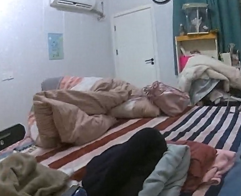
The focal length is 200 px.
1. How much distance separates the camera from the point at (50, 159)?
Approx. 2.6 ft
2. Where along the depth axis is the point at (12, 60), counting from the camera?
Approx. 7.6 ft
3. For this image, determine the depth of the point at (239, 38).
Approx. 8.0 ft
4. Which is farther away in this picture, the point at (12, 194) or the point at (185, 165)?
The point at (185, 165)
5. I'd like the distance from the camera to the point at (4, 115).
Approx. 7.2 ft
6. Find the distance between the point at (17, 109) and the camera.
Approx. 7.8 ft
